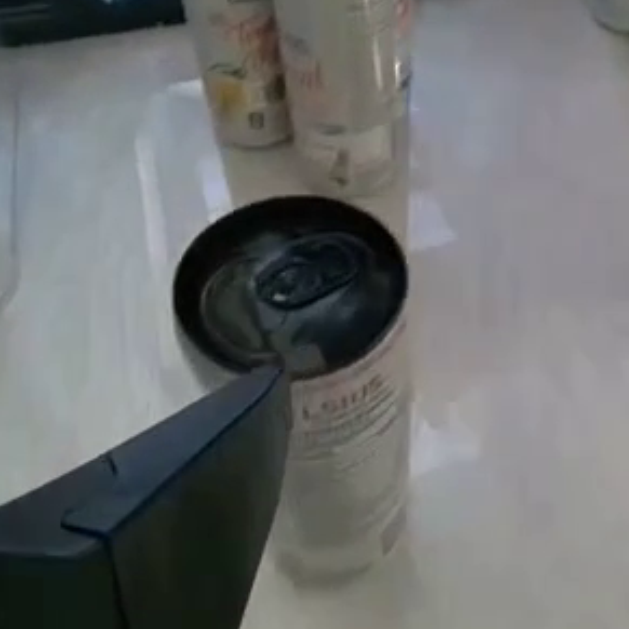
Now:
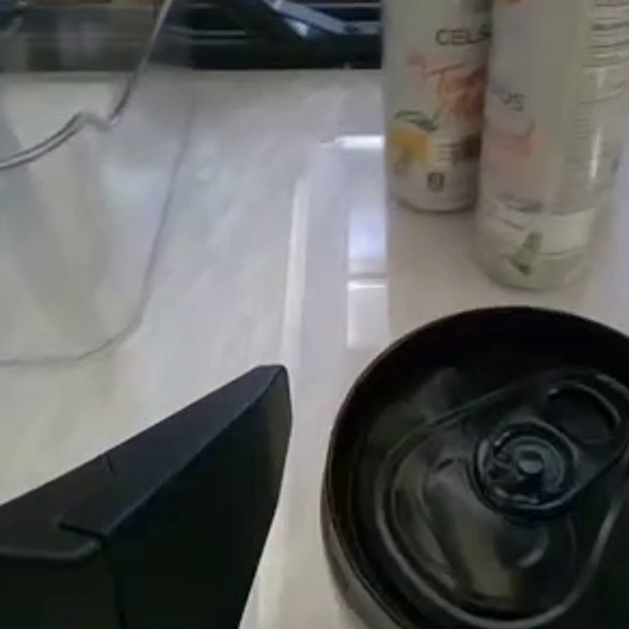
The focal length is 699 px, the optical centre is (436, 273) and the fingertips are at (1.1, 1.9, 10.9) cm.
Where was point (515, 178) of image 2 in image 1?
[317, 108]
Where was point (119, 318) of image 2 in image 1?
out of view
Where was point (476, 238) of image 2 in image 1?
[301, 163]
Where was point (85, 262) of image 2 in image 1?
out of view
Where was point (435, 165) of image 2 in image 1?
[253, 106]
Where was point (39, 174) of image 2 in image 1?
out of view
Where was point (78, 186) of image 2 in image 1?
out of view
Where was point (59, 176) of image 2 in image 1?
out of view
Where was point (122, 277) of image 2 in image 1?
out of view
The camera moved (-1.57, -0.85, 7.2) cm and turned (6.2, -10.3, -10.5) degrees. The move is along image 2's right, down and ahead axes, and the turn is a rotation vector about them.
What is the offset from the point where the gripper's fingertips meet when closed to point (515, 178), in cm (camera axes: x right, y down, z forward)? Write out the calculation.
In image 1: (317, 108)
Lens distortion: small
Corrected for the turn = (317, 108) rotated by (-6.2, 10.3, 10.5) degrees = (468, 180)
Disparity in x = 468 − 515 = -47 px
Pixels from centre = 468 − 436 = 32 px
Depth = (focal length × move right − pixels from centre × move ahead) ÷ disparity = (699 × (-1.57) − 32 × 7.2) ÷ (-47) = (-1097.43 − 230.4) ÷ (-47) = -1327.83 ÷ (-47) = 28.3 cm
Right of the camera = (x − centre x) × depth ÷ focal length = (515 − 436) × 28.3 ÷ 699 = 3.2 cm
Down from the camera = (y − centre y) × depth ÷ focal length = (178 − 273) × 28.3 ÷ 699 = -3.8 cm
Offset = (right, down, depth) − fingertips = (3.2, -3.8, 28.3) − (1.1, 1.9, 10.9) = (2.1, -5.7, 17.4) cm
Would closing now pinch that exact spot? no
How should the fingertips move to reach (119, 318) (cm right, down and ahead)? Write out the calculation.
In image 1: out of view, so can't triangulate
Depth by eye ≈ 30.2 cm
Right of the camera = (x − centre x) × depth ÷ focal length = (119 − 436) × 30.2 ÷ 699 = -13.7 cm
Down from the camera = (y − centre y) × depth ÷ focal length = (318 − 273) × 30.2 ÷ 699 = 1.9 cm
Offset = (right, down, depth) − fingertips = (-13.7, 1.9, 30.2) − (1.1, 1.9, 10.9) = (-14.8, 0.0, 19.3) cm
Would closing now pinch that exact spot? no
